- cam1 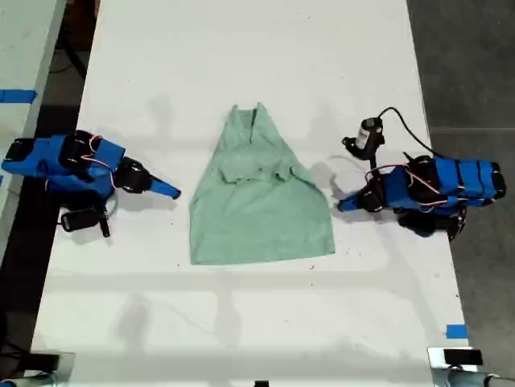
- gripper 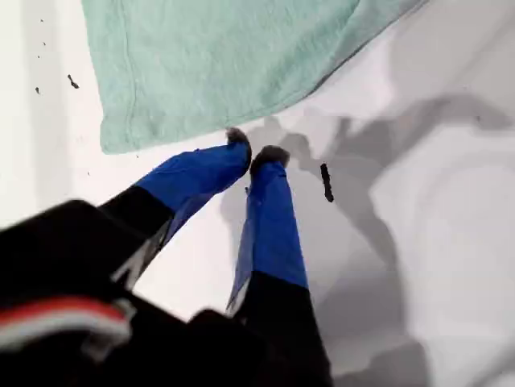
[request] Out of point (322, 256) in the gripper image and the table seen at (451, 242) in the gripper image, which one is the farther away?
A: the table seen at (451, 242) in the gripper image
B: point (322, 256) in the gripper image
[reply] B: point (322, 256) in the gripper image
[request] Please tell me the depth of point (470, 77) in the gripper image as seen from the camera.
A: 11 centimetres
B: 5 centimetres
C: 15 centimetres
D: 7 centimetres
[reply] C: 15 centimetres
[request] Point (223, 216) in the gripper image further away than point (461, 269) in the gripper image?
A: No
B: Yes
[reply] B: Yes
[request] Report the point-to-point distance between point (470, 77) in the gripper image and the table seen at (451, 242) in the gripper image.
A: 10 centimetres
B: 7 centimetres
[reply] B: 7 centimetres
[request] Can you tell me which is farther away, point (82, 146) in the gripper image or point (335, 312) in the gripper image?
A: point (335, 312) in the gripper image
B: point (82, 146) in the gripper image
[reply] B: point (82, 146) in the gripper image
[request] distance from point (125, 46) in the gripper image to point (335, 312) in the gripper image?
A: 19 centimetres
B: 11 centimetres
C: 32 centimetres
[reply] A: 19 centimetres
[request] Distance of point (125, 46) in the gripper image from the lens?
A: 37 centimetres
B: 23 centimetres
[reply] B: 23 centimetres
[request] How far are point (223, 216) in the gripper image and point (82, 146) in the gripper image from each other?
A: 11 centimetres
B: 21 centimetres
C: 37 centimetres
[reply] A: 11 centimetres
